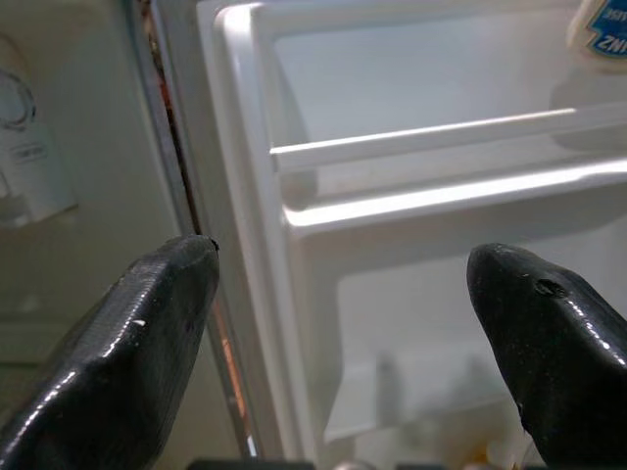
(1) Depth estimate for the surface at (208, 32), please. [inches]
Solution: That's 10.2 in.
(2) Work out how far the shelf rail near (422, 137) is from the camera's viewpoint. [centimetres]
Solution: Its depth is about 24.8 cm.
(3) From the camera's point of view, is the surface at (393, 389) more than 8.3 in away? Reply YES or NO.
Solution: YES.
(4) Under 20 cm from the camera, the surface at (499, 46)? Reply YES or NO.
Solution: NO.
